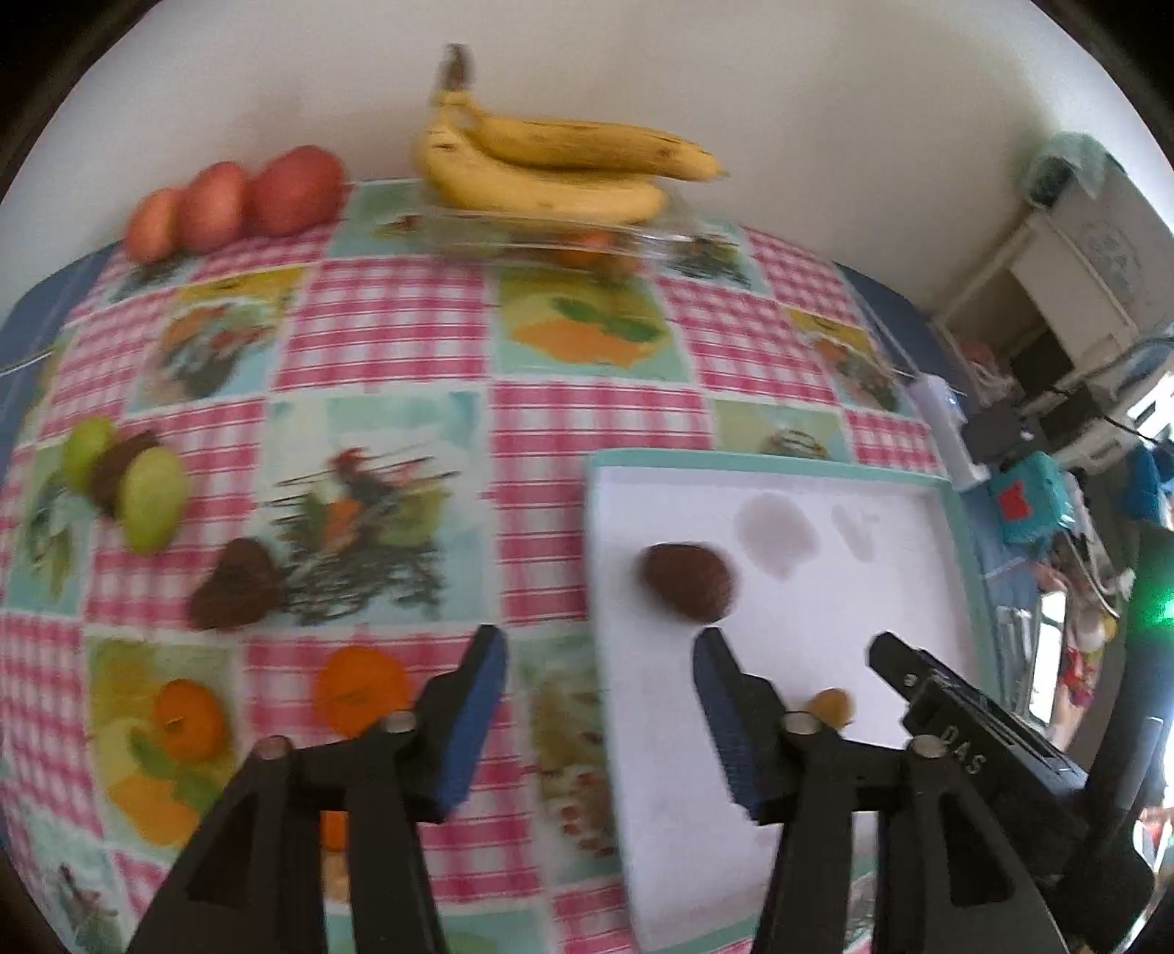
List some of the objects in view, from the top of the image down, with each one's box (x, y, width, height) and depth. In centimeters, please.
yellow banana: [441, 90, 283, 91]; 21.5 cm
yellow banana: [415, 109, 252, 116]; 19.5 cm
clear plastic container: [416, 182, 283, 90]; 21.8 cm
orange fruit: [551, 230, 62, 40]; 24.2 cm
white tray: [586, 450, 410, 502]; 25.7 cm
brown fruit: [188, 537, 96, 93]; 13.7 cm
brown fruit: [640, 543, 95, 81]; 18.7 cm
orange fruit: [313, 646, 99, 92]; 13.4 cm
brown fruit: [805, 688, 50, 43]; 18.3 cm

